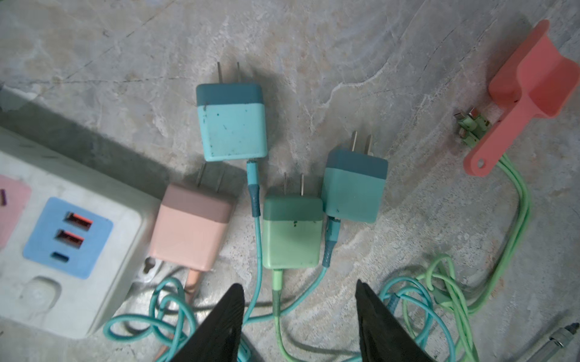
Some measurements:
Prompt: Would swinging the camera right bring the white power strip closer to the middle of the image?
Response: No

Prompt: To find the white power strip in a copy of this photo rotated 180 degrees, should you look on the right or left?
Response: Right

